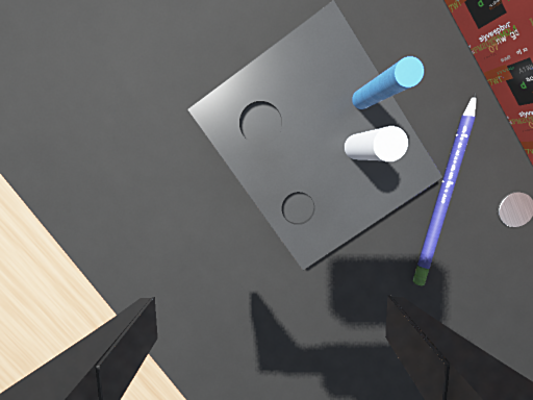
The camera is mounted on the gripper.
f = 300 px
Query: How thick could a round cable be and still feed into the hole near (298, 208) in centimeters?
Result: 2.1 cm
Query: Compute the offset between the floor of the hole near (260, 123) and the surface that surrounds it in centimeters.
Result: 0.5 cm
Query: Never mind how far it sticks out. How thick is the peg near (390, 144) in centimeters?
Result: 1.5 cm
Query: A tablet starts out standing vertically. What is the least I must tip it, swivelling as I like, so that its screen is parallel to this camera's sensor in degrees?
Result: 81°
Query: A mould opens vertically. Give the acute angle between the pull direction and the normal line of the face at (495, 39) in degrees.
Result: 90°
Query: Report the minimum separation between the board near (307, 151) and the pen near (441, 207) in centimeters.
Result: 0.6 cm
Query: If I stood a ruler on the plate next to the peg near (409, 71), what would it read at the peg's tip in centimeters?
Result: 5.9 cm
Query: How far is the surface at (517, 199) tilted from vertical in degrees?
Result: 89°
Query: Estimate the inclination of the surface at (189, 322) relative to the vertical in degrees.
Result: 90°
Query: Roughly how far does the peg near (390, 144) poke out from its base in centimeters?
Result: 4.9 cm
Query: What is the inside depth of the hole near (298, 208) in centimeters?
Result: 0.5 cm
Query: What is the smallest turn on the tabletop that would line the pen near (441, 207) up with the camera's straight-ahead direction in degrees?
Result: 13°
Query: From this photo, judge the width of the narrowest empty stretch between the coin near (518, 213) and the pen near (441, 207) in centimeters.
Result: 3.5 cm
